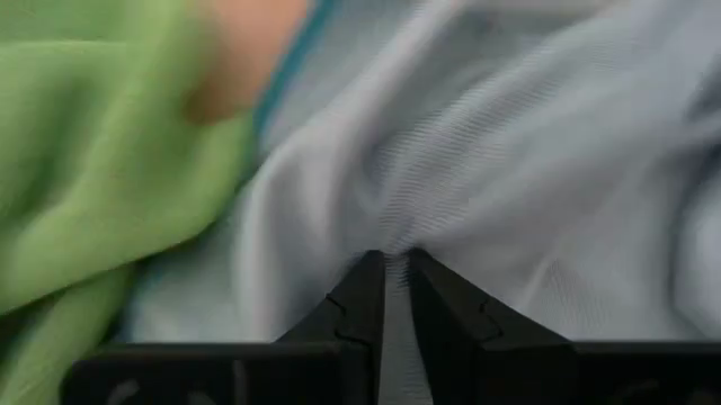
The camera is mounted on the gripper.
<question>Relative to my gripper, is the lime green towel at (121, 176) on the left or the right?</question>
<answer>The answer is left.</answer>
